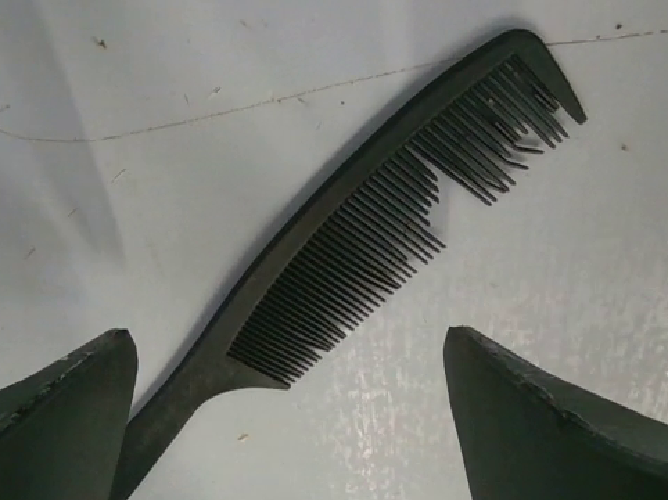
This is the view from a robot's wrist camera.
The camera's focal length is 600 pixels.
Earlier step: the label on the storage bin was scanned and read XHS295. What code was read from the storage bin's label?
XHS295

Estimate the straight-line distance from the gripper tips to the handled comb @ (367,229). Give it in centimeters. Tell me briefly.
It measures 3.5 centimeters.

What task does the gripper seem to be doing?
It seems to be approaching a black comb on a pale surface, perhaps to pick it up.

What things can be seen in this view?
A black comb, two dark gripper fingers and a pale surface with specks of debris.

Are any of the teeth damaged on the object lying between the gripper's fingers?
Yes, some of its teeth are broken or bent.

